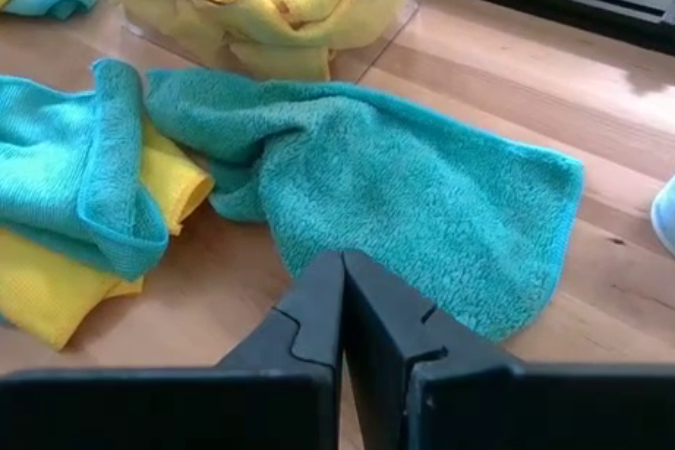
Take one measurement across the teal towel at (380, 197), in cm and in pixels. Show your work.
True size ≈ 24.9 cm
Opposite edges: (154, 123), (562, 257)
Apparent size = √((562 - 154)² + (257 - 123)²) = 429 px
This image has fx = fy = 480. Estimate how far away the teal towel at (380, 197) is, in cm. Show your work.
Distance = focal length · true size / apparent size = 480 · 24.9 / 429 = 27.9 cm
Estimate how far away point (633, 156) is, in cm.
27.5
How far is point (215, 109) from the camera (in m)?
0.28
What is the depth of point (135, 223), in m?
0.25
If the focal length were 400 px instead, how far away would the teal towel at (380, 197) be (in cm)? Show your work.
Distance = focal length · true size / apparent size = 400 · 24.9 / 429 = 23.2 cm
